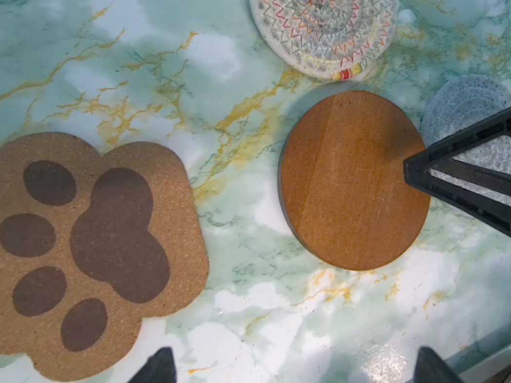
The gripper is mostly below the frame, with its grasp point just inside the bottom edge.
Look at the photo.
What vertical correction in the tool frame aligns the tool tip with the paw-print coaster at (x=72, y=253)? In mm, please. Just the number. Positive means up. -22
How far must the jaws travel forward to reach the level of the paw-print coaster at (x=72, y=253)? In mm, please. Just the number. 75
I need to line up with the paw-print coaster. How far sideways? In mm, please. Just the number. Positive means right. -113
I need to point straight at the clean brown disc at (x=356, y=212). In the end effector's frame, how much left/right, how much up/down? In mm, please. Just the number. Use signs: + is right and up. [44, -26]
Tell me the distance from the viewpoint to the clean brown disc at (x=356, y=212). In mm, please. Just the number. 213
